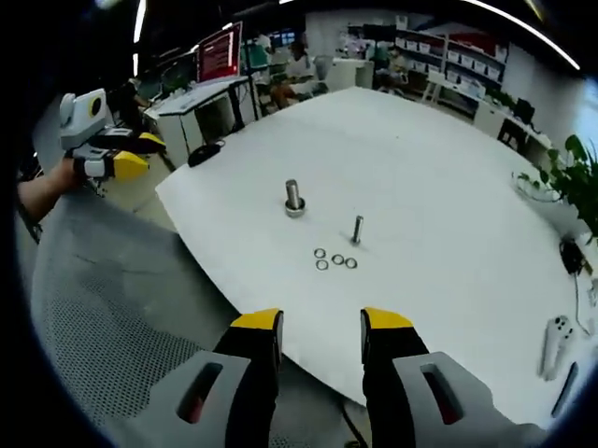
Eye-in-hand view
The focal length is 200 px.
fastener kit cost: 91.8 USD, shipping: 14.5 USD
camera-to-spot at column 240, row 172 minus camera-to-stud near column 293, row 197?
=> Along the optical axis, the spot at column 240, row 172 is offset behind the stud near column 293, row 197 by 12.8 cm.
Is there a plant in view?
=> Yes, at the right edge.
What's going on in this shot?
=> A wrist-style fisheye view over a white table with two upright metal bolts and some small rings, with yellow-tipped gripper fingers in the foreground and an office behind.
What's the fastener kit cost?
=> 91.8 USD
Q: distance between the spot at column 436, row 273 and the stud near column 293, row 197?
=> The distance separating the spot at column 436, row 273 and the stud near column 293, row 197 is roughly 26.1 cm.
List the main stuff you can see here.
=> White table, metal bolts, small rings, yellow-tipped grippers, plant, monitor, shelves, people
